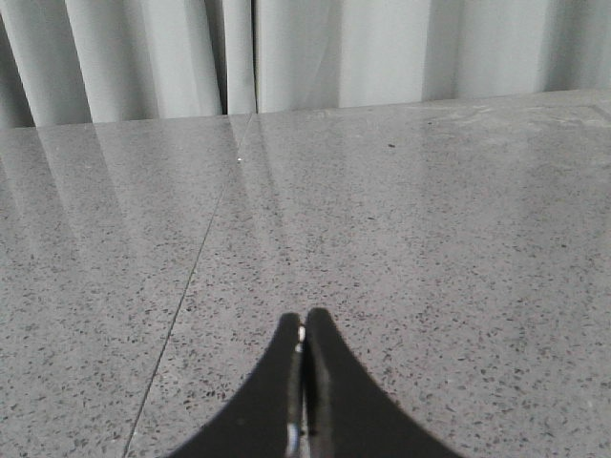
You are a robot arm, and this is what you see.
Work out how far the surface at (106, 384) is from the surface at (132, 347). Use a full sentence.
A straight line from the surface at (106, 384) to the surface at (132, 347) would be 2.4 cm long.
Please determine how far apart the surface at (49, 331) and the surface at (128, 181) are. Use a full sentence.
distance from the surface at (49, 331) to the surface at (128, 181) is roughly 22.7 cm
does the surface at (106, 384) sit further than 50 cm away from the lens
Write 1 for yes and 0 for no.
0
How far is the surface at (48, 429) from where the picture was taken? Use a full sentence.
From the lens, the surface at (48, 429) is about 19.9 cm away.
